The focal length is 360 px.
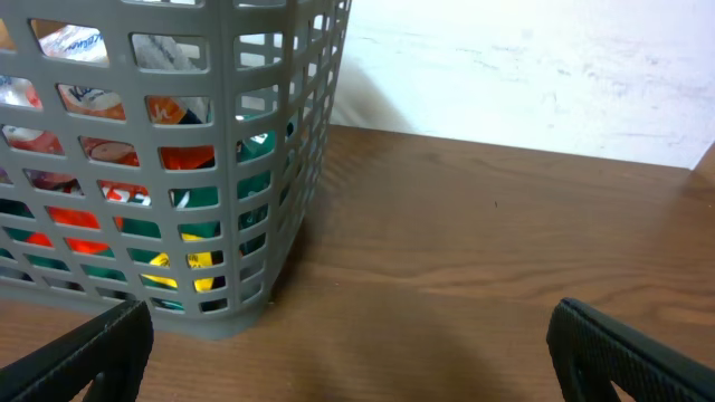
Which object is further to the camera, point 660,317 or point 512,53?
point 512,53

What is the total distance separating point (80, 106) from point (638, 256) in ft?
1.69

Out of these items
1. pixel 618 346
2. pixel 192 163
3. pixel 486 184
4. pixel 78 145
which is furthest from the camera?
pixel 486 184

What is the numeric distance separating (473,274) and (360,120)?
35.2cm

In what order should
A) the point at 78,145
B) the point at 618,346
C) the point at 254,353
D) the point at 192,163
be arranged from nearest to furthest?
the point at 618,346, the point at 78,145, the point at 192,163, the point at 254,353

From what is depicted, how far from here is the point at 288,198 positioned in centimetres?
24.8

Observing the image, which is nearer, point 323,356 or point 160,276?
point 160,276

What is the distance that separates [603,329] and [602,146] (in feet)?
2.16

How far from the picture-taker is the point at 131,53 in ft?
0.43

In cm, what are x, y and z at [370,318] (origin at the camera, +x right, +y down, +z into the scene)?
(1.3, 9.8, 29.9)

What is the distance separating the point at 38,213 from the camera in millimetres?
191

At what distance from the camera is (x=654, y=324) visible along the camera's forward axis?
1.059ft

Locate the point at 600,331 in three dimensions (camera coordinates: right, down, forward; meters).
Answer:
(0.051, 0.028, 0.075)

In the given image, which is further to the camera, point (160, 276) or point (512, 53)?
point (512, 53)

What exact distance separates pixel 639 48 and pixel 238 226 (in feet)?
2.05

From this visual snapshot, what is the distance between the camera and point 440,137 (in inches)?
24.40

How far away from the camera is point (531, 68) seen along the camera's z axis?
549 millimetres

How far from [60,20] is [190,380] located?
220mm

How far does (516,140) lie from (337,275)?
438mm

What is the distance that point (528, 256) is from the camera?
0.38 m

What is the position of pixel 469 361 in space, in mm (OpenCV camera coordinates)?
(88, 124, 275)

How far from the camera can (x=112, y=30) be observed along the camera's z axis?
4.92 inches

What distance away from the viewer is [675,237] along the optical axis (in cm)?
44.1
